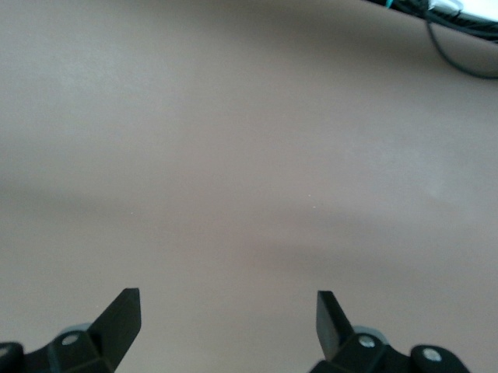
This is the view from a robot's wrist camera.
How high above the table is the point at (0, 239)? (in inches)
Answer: Measured up from the table, the point at (0, 239) is at 0.0 inches.
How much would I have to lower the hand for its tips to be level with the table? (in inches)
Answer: To bring its tips level with the table, the hand must descend 14.8 inches.
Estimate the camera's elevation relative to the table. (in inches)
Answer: The camera is 20.8 inches above the table.
